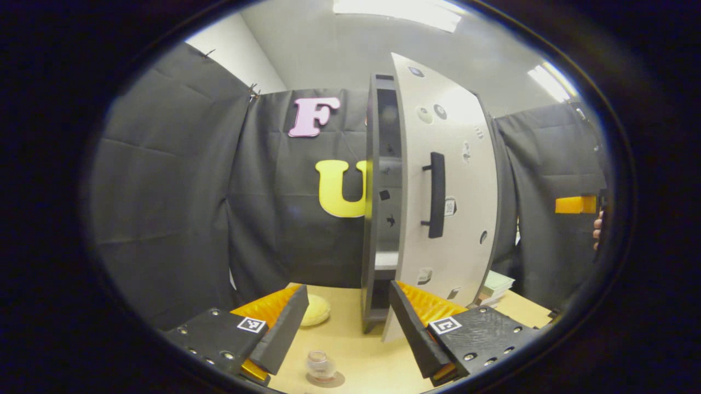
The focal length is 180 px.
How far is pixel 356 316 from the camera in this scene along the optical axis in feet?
1.900

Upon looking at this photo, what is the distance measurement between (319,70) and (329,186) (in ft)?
7.234

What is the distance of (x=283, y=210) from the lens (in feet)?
2.756

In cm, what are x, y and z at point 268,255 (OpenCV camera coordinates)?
(-43.3, 33.5, 82.3)

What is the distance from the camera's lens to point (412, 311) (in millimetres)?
90

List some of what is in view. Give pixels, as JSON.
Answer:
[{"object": "bottle", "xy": [321, 365]}, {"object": "tan tabletop", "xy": [361, 350]}]

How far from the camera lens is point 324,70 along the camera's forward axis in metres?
1.784

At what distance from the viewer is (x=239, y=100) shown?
0.772 m

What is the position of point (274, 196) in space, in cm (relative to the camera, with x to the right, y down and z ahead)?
(-39.1, -2.3, 84.7)

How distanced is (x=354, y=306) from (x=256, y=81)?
240.1 cm

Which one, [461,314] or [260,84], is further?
[260,84]

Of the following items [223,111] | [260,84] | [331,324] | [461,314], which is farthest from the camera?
[260,84]

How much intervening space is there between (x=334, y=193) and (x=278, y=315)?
771 millimetres

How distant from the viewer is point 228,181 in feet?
2.594

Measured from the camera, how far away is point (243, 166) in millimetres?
818

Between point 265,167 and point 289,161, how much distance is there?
0.452 ft

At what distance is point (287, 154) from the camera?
2.881 feet

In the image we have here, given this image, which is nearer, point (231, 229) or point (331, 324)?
point (331, 324)
